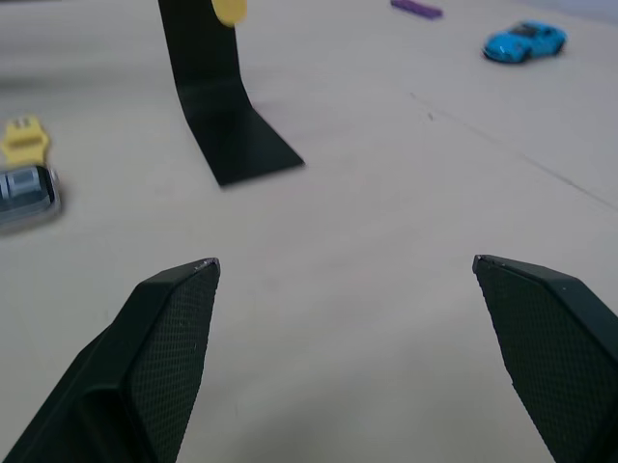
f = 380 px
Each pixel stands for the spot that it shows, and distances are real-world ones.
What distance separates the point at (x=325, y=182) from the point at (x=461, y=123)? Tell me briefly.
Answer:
Just about 0.133 meters.
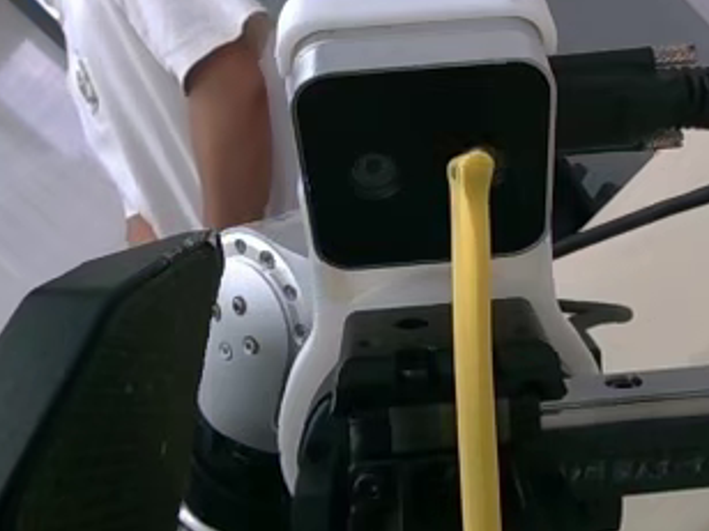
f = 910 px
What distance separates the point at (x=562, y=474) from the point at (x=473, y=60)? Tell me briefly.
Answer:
Just about 0.066 meters.
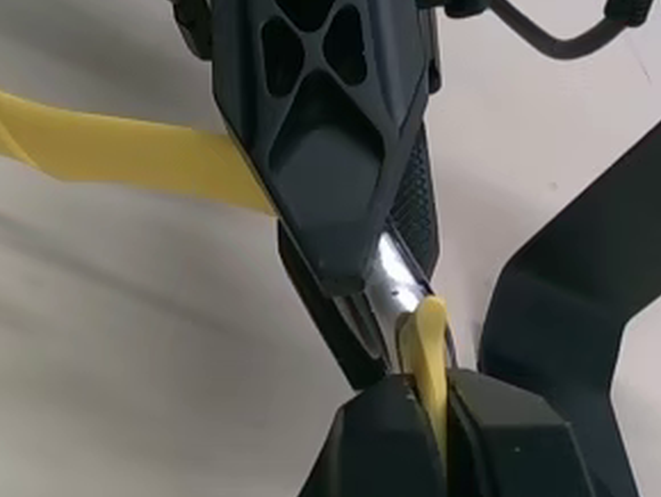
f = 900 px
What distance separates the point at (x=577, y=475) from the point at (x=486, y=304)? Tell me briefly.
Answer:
Just about 0.214 meters.
